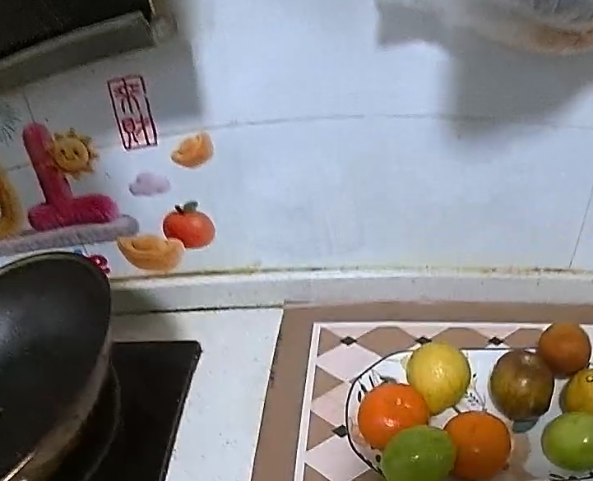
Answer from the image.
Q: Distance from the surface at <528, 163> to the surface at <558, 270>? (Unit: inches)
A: 6.0 inches
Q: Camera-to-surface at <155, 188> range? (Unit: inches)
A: 21.3 inches
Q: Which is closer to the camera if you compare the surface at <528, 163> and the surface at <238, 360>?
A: the surface at <528, 163>
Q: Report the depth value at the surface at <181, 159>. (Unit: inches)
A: 20.3 inches
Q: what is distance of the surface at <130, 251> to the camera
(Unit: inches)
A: 23.5 inches
